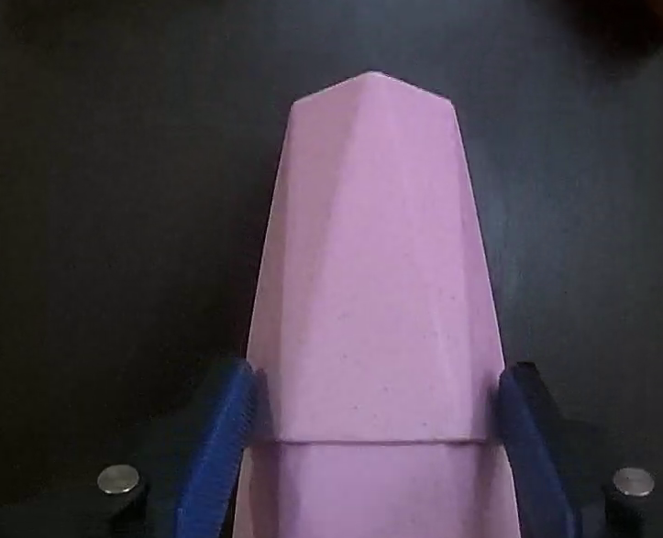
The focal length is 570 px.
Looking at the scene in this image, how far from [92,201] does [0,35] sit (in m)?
0.07

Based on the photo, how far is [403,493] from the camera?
0.305 ft

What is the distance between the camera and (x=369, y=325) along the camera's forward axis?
101mm

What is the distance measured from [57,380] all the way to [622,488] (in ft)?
0.53

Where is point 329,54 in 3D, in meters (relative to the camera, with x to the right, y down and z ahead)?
(-0.001, -0.076, 0.191)

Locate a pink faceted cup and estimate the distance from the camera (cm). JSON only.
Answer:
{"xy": [376, 320], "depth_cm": 10.1}

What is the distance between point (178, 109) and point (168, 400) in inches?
3.72

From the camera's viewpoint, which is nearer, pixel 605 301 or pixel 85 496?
pixel 85 496

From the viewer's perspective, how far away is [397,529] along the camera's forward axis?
9.1 cm

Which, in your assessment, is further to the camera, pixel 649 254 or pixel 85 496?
pixel 649 254

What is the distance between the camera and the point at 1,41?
16.3 centimetres

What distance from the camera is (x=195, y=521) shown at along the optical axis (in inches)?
2.97

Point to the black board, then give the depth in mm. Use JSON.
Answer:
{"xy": [5, 192], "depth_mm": 163}

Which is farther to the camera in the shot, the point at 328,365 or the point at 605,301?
the point at 605,301

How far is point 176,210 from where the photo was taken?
0.18 m

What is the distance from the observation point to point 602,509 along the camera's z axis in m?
0.07

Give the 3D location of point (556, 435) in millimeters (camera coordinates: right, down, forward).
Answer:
(35, 27, 83)

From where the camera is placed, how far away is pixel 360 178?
0.11 meters

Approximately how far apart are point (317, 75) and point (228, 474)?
0.14 metres
